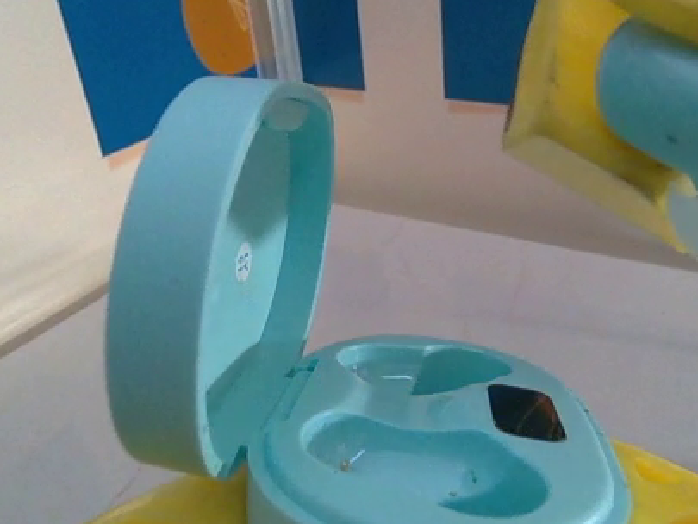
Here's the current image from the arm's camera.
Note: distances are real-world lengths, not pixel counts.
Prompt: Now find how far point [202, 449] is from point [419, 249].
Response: 68.4 centimeters

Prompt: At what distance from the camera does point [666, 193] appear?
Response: 6.7 centimeters

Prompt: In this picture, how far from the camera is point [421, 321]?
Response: 62.2 centimeters

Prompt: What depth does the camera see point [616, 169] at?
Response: 6.9 centimeters

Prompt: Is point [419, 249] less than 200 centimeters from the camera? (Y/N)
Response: Y

